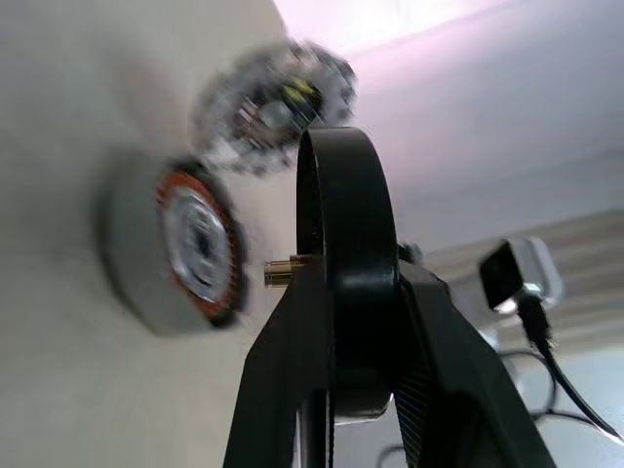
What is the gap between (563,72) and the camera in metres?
0.930

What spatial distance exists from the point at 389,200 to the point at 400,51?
0.924m

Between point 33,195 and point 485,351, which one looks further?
point 33,195

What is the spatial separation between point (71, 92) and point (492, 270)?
0.270 m

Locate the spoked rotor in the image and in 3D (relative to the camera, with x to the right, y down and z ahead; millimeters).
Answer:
(346, 244), at (6, 2, 79)

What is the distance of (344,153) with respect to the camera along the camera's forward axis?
95mm

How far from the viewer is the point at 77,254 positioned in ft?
0.514

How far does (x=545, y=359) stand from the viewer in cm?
25.1

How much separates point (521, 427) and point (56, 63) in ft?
0.716

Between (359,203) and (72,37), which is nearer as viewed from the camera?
(359,203)

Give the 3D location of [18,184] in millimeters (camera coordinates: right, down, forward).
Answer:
(-110, -18, 139)

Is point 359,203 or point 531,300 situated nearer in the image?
point 359,203

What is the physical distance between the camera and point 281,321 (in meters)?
0.072

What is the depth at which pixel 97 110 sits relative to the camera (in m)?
0.192

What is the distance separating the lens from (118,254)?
0.579 feet

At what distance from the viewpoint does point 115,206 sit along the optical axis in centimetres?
18.3

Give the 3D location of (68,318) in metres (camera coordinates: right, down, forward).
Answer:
(-0.095, 0.033, 0.145)

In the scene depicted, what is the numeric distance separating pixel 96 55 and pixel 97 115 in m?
0.041
